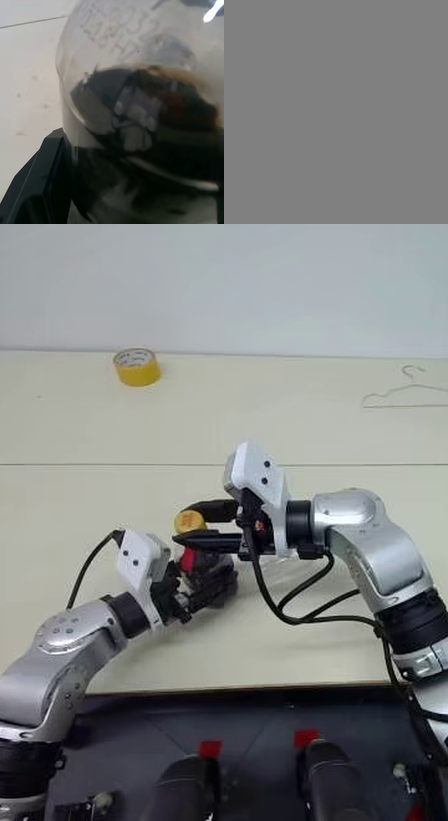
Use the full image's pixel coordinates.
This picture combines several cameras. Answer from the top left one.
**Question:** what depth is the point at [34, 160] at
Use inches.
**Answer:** Approximately 2.7in.

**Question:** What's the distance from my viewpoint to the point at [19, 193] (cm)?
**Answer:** Approximately 6.1cm.

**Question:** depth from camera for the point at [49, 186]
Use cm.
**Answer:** Approximately 6.3cm.

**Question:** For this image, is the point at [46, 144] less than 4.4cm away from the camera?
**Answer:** No.

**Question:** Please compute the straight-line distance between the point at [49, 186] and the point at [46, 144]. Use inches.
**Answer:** Approximately 0.6in.

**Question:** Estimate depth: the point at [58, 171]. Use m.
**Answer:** Approximately 0.068m.

